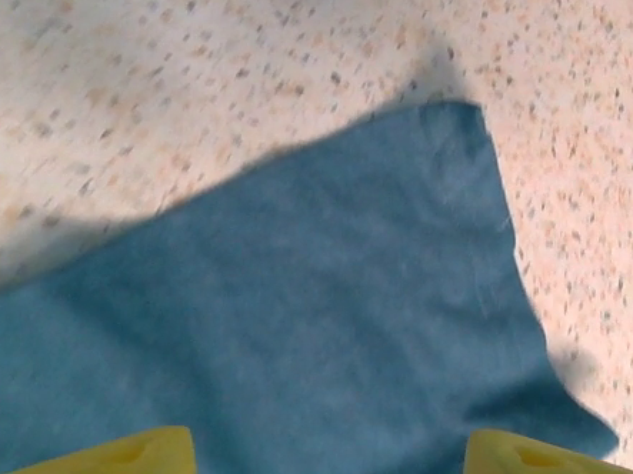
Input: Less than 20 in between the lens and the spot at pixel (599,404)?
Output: yes
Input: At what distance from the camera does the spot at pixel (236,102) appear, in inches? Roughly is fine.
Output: 7 in
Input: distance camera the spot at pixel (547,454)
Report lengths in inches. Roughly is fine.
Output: 3 in
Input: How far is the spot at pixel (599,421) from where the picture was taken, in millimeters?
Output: 207 mm
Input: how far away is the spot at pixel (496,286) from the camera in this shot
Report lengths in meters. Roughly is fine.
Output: 0.21 m
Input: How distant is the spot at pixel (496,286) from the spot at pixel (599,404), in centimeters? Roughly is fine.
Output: 8 cm
